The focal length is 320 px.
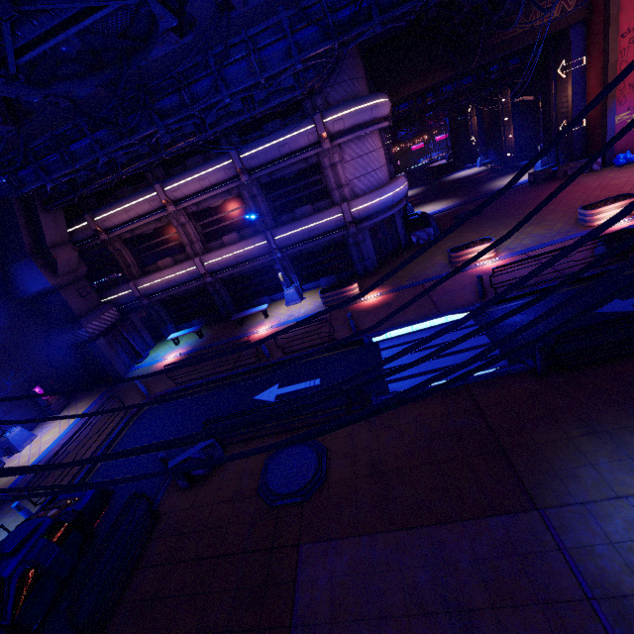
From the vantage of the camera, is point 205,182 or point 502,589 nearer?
point 502,589

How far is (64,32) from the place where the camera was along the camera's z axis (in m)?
3.82

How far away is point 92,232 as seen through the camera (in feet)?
65.1

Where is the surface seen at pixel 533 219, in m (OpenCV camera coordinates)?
(12.87, -5.80, 18.84)

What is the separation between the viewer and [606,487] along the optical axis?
6070 mm

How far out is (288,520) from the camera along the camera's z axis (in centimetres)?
775

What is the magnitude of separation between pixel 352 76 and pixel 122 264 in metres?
18.2

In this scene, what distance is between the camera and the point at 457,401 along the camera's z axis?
910cm

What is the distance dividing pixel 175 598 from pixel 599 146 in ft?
110

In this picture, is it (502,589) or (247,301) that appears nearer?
(502,589)

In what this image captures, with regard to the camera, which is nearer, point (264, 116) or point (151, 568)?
point (151, 568)

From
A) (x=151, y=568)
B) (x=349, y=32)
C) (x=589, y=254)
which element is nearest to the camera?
(x=151, y=568)

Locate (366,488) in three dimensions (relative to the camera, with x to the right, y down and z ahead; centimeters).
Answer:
(120, 421, 776)

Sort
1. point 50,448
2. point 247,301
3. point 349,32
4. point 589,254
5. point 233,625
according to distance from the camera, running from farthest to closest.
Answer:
1. point 247,301
2. point 50,448
3. point 589,254
4. point 349,32
5. point 233,625

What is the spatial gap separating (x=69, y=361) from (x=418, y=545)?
71.5ft

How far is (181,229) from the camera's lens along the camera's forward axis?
20125 mm

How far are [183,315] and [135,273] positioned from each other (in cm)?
422

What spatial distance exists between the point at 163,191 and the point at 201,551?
17.7 meters

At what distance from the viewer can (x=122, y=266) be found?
21516mm

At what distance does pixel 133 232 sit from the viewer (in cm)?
2069

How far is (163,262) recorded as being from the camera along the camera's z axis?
21234 mm

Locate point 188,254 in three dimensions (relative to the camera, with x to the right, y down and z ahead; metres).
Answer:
(-8.41, -4.12, 20.78)

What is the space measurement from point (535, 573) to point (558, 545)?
0.67 metres
